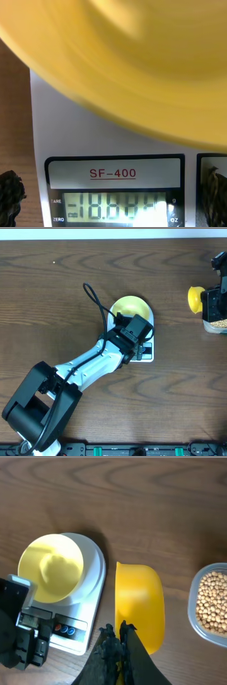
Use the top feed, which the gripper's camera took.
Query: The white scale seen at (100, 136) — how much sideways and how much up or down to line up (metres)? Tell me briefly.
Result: Needs 0.006 metres left and 0.020 metres up to point at the white scale seen at (100, 136).
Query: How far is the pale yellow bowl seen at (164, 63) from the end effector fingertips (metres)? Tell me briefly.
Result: Distance is 0.059 metres.
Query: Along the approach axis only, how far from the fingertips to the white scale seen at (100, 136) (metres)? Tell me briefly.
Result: Roughly 0.012 metres.
